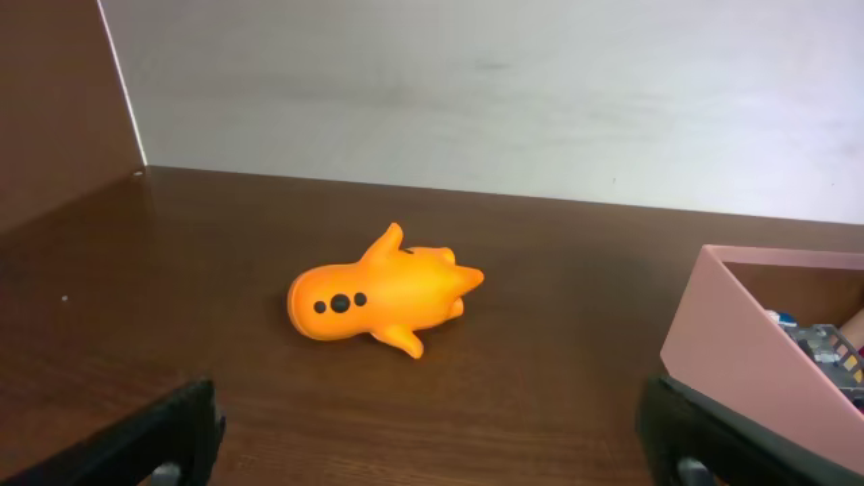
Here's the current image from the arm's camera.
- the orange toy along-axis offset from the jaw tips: 8.2 inches
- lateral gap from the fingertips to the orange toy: left: 1.3 inches
